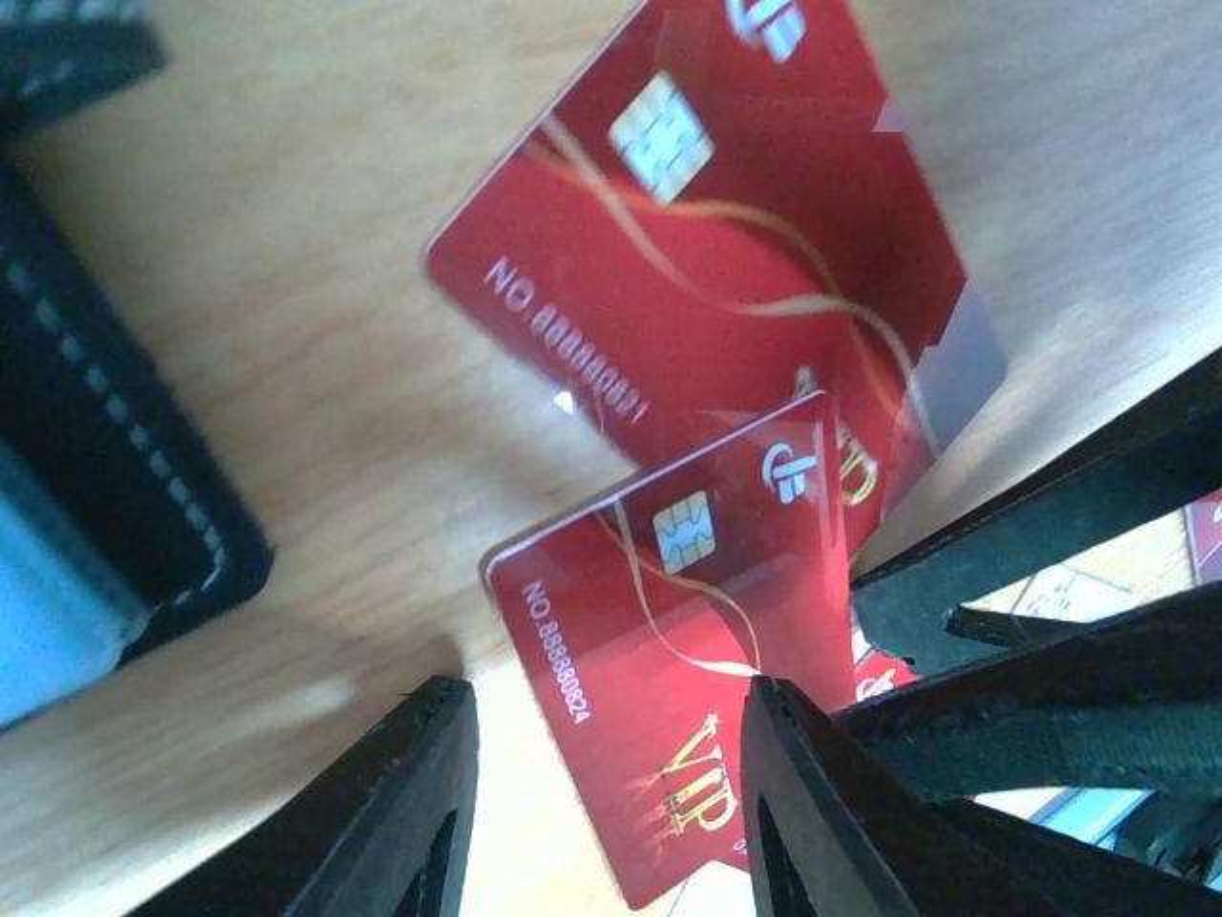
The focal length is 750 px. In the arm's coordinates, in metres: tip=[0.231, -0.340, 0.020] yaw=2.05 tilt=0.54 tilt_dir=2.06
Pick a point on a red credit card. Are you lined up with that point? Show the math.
Red credit card: at (697, 581)
Spot straight below the gripper: (574, 672)
Gap right in the picture: about 0.020 m
Gap up in the picture: about 0.010 m
Picture right, in the arm's axes = (cos(yaw), sin(yaw)) = (cos(2.05), sin(2.05)) = (-0.461, 0.887)
Picture up, in the arm's axes = (-sin(yaw), cos(yaw)) = (-0.887, -0.461)
Move = gap right * picture right + gap up * picture up = 0.020 * (-0.461, 0.887) + 0.010 * (-0.887, -0.461) = (-0.018, 0.013) m
Goal = tip + move = (0.231, -0.340) + (-0.018, 0.013) = (0.213, -0.327) m
Distance to move = sqrt((-0.018)^2 + 0.013^2) = 0.022 m
Lined up (within 0.02 m)? 0.022 >= 0.02, so no
